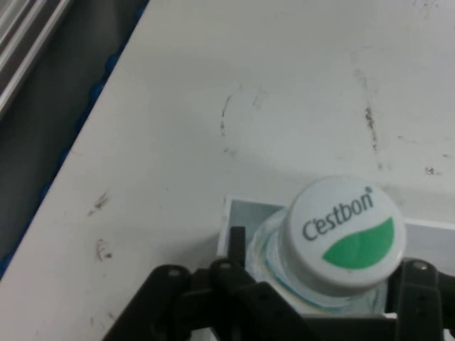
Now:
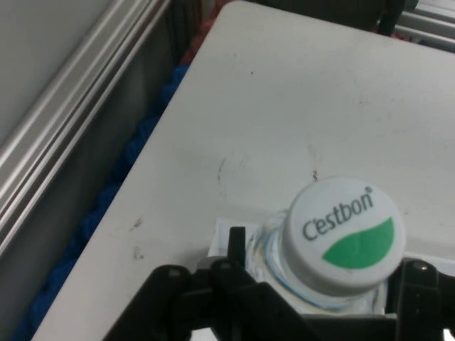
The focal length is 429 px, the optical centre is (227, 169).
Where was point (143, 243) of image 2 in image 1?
[111, 233]
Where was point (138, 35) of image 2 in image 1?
out of view
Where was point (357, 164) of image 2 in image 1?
[431, 95]
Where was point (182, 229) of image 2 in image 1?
[170, 209]
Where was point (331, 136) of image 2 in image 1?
[388, 55]
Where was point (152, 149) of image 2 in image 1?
[118, 87]
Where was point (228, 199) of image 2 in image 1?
[239, 159]
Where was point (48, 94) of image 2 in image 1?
out of view
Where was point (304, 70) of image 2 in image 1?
out of view
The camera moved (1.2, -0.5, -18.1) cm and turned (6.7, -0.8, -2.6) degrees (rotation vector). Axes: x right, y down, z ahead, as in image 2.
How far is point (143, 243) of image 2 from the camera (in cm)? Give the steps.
In image 1: (111, 233)
Lens distortion: small
With the camera's turn undone = (111, 233) rotated by (-6.7, 0.8, 2.6) degrees = (111, 280)
Disparity in y = 280 − 243 = 37 px
Pixels from centre = 280 − 169 = 111 px
Depth = (focal length × move down − pixels from centre × move ahead) / disparity = (429 × (-0.5) − 111 × (-18.1)) / 37 = (-214.5 − (-2009.1)) / 37 = 1794.6 / 37 = 48.5 cm
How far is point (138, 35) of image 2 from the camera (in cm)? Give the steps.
In image 1: out of view, so can't triangulate
Depth by eye ≈ 67.4 cm
